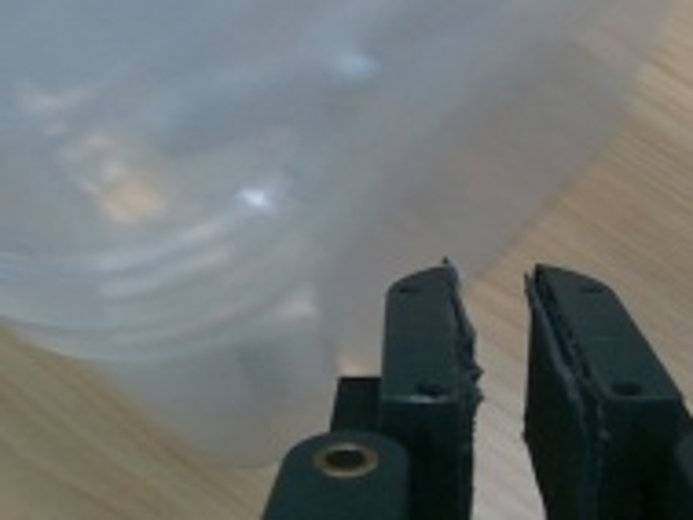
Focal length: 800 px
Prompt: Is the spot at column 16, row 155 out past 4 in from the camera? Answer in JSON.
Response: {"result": true}

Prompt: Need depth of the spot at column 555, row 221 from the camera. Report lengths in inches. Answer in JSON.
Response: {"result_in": 8.9}

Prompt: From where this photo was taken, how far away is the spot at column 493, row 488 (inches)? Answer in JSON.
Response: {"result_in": 7.5}

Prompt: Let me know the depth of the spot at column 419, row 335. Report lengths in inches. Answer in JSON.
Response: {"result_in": 3.6}

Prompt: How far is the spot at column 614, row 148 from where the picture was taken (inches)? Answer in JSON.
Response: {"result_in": 9.3}

